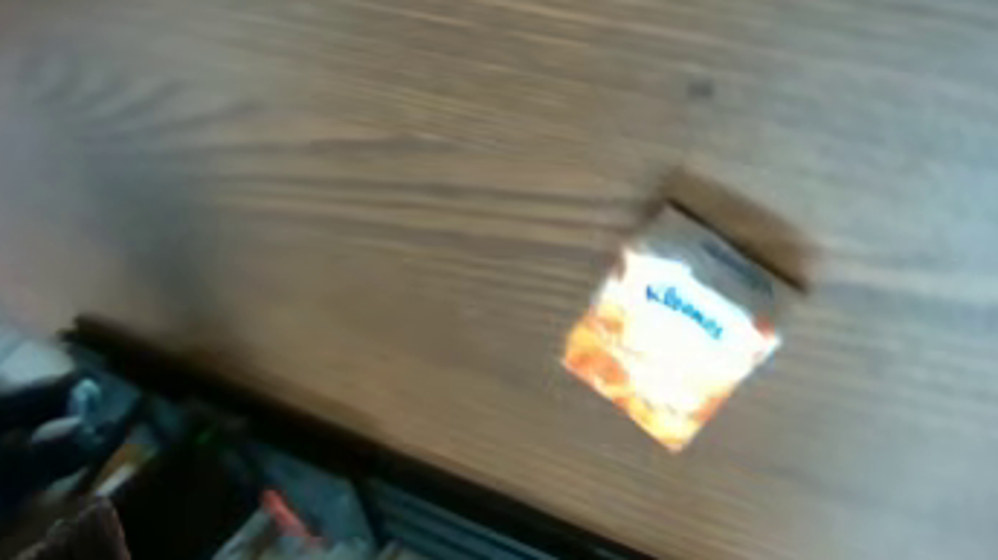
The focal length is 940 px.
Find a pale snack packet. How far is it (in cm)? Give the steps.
Location: (677, 335)
Edges: (605, 281), (744, 376)
Apparent size = √((744 − 605)² + (376 − 281)²) = 168 px
Real size ≈ 5.0 cm
Depth = focal length × real size / apparent size = 940 × 5.0 / 168 = 28.0 cm
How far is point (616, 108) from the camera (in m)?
0.281
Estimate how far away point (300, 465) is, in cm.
49.5
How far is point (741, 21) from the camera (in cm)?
24.4
